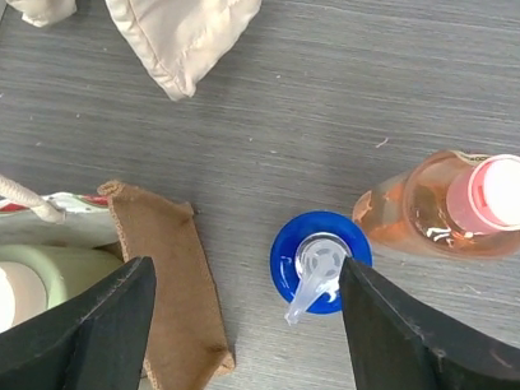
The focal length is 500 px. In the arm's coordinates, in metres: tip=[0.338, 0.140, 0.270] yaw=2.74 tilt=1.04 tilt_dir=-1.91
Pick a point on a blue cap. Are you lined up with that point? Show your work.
Blue cap: at (320, 222)
Spot straight below the gripper: (270, 278)
Offset right in the image ≈ 0.027 m
Offset up in the image ≈ 0.029 m
Image right, in the arm's axes = (cos(yaw), sin(yaw)) = (cos(2.74), sin(2.74)) = (-0.920, 0.391)
Image up, in the arm's axes = (-sin(yaw), cos(yaw)) = (-0.391, -0.920)
Move = offset right · image right + offset up · image up = 0.027 · (-0.920, 0.391) + 0.029 · (-0.391, -0.920) = (-0.036, -0.016) m
New position = tip + move = (0.338, 0.140) + (-0.036, -0.016) = (0.302, 0.124) m
Length of the move = √((-0.036)² + (-0.016)²) = 0.039 m
Lined up (within 0.02 m)? 0.039 ≥ 0.02, so no
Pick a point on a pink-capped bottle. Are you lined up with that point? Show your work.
Pink-capped bottle: at (470, 207)
Spot straight below the gripper: (270, 278)
Offset right in the image ≈ 0.083 m
Offset up in the image ≈ 0.027 m
Image right, in the arm's axes = (cos(yaw), sin(yaw)) = (cos(2.74), sin(2.74)) = (-0.920, 0.391)
Image up, in the arm's axes = (-sin(yaw), cos(yaw)) = (-0.391, -0.920)
Move = offset right · image right + offset up · image up = 0.083 · (-0.920, 0.391) + 0.027 · (-0.391, -0.920) = (-0.087, 0.008) m
New position = tip + move = (0.338, 0.140) + (-0.087, 0.008) = (0.251, 0.148) m
Length of the move = √((-0.087)² + 0.008²) = 0.087 m
Lined up (within 0.02 m)? 0.087 ≥ 0.02, so no
